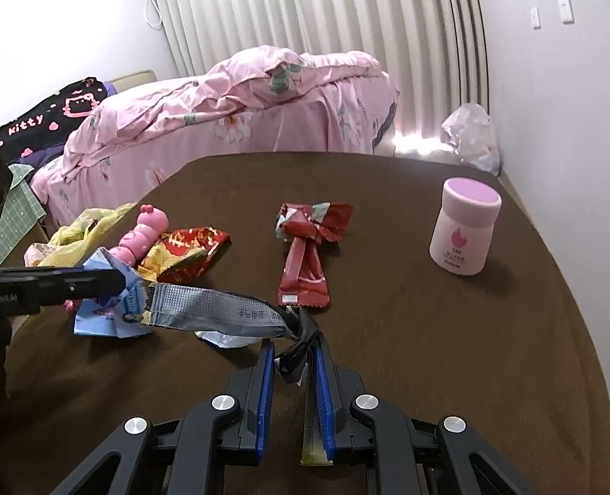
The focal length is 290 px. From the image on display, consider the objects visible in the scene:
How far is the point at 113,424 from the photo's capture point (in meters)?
0.122

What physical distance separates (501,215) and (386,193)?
14.8cm

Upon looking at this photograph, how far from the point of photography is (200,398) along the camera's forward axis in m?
0.141

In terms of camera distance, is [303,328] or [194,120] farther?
[194,120]

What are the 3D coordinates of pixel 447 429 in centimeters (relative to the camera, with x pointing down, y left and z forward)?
(4.9, -4.0, 6.1)

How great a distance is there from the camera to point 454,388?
13.4cm

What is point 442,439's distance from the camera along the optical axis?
2.28 inches

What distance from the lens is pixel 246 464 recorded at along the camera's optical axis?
5.9 cm

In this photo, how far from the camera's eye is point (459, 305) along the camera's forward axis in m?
0.186

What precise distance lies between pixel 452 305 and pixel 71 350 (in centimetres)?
30.2

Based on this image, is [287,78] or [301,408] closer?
[301,408]

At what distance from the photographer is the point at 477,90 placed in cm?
158.5

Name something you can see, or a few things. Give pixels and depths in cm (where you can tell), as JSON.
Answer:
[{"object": "table", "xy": [455, 359], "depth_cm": 15.0}, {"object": "black Kitty cloth", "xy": [47, 118]}, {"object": "blue wrapper", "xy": [112, 318], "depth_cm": 17.1}, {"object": "white scrap", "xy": [225, 338]}, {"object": "silver wrapper", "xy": [218, 311], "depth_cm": 11.7}]

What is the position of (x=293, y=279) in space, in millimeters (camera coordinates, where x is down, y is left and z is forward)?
(22, 8, 199)

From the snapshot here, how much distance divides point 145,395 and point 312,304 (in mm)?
127

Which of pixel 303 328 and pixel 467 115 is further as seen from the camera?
pixel 467 115

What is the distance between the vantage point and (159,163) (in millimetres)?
687

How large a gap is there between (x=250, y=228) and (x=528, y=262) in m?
0.283
